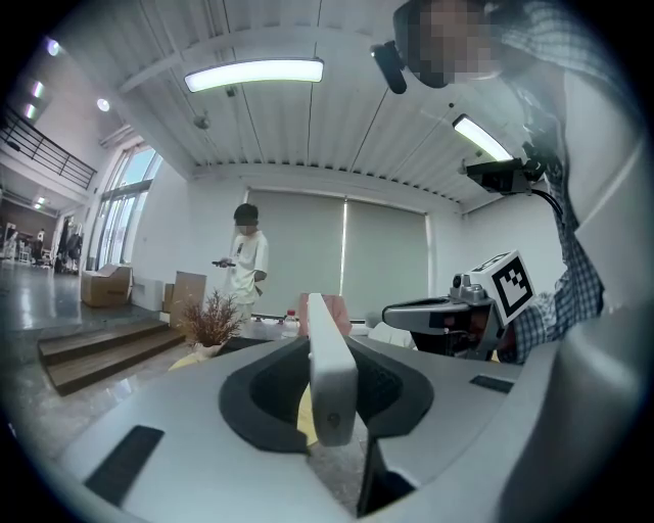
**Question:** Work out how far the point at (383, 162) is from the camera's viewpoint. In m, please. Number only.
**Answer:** 2.05

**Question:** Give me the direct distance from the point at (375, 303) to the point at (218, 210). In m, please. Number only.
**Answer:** 3.01

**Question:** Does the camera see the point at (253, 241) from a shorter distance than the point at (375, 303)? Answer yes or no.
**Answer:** yes

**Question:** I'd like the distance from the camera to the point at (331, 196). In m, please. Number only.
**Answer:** 2.58

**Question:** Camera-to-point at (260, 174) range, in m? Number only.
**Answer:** 2.22

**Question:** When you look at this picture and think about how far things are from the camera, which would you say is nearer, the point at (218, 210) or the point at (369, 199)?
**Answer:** point at (218, 210)

